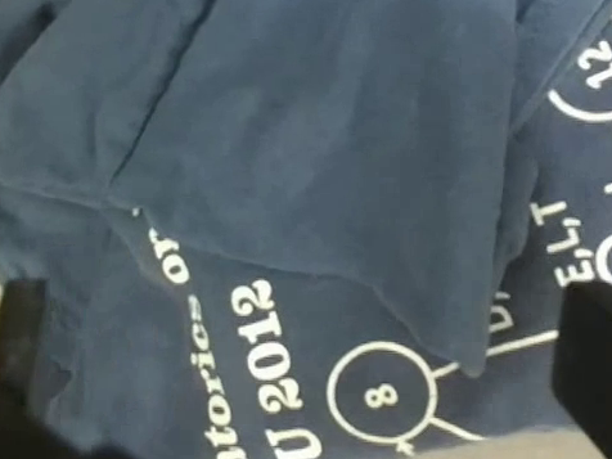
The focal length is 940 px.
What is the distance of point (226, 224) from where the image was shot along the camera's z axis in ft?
0.88

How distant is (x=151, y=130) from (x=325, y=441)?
0.10 metres

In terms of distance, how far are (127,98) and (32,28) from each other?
0.149 ft

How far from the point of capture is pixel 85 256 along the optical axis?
0.960 ft

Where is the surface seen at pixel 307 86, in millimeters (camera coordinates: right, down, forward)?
(0, -40, 270)

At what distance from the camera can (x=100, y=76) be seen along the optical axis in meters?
0.28

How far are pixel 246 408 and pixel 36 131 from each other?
0.10m

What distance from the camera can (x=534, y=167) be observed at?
10.01 inches

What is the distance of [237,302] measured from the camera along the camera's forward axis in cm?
26.9

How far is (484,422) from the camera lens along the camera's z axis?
0.26m

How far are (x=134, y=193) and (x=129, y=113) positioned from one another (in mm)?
24

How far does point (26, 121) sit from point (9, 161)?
1.4 cm

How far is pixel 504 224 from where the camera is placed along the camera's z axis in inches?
10.13

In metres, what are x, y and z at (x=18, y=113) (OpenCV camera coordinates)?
(-0.089, -0.036, 0.282)

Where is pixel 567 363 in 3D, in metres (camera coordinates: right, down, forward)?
(0.042, 0.022, 0.168)

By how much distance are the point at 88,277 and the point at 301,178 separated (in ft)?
0.25

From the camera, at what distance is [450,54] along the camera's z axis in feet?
0.85

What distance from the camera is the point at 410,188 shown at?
26.1 centimetres
